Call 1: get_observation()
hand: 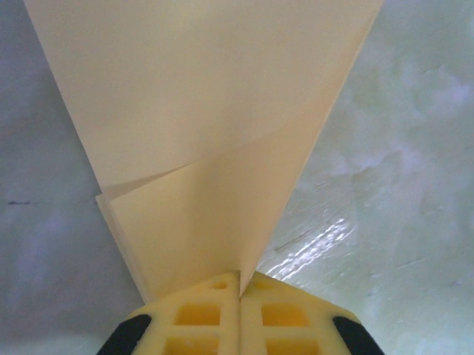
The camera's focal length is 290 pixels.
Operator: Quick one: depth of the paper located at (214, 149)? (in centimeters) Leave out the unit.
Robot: 9.3
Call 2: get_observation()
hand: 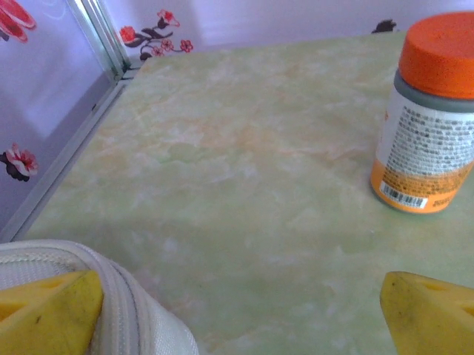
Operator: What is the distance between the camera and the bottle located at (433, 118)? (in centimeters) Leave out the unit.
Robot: 13.8
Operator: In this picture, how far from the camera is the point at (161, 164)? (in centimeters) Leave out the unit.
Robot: 27.2
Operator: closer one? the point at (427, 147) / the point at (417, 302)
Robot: point at (417, 302)
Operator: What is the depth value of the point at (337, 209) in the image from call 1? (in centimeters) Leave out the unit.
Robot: 10.5
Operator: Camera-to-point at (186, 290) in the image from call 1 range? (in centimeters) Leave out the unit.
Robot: 7.7
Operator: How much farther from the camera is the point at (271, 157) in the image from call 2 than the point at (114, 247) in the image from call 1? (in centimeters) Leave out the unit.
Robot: 16.6
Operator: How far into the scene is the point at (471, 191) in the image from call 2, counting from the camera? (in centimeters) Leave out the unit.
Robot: 19.8
